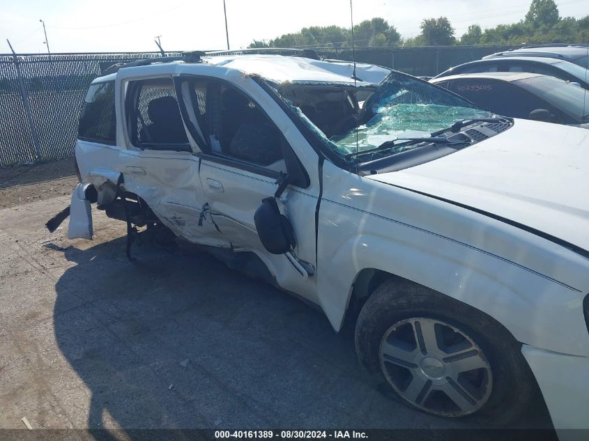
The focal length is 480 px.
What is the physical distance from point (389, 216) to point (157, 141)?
2.66 meters

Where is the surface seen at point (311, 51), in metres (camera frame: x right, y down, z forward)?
(0.17, -1.74, 4.89)

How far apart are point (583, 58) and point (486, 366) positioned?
8473 millimetres

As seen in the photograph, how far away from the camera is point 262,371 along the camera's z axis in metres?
3.03

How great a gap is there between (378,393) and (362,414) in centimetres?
20

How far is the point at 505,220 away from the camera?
2062 mm

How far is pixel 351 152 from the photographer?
2773 millimetres

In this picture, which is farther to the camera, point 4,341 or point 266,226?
point 4,341

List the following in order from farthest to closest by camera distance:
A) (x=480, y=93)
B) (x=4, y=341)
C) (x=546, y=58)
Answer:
(x=546, y=58) → (x=480, y=93) → (x=4, y=341)

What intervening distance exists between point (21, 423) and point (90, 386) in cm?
40

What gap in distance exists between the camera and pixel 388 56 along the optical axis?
16.8 m

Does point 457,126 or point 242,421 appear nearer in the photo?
point 242,421

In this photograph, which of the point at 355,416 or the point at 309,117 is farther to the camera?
the point at 309,117

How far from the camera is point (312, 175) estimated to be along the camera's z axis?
2.77 meters

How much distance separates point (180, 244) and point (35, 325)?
4.27 ft

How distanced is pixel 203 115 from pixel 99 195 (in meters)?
1.66

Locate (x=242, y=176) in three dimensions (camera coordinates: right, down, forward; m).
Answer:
(-0.36, -0.30, 3.25)

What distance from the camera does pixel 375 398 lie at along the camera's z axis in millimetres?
2730

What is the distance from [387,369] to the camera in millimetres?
2574

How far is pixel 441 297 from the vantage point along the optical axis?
2.23m

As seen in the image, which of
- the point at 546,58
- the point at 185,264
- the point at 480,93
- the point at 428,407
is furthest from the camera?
the point at 546,58

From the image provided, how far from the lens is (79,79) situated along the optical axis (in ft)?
35.1

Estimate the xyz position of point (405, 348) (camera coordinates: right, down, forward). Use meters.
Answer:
(0.58, 0.67, 2.47)
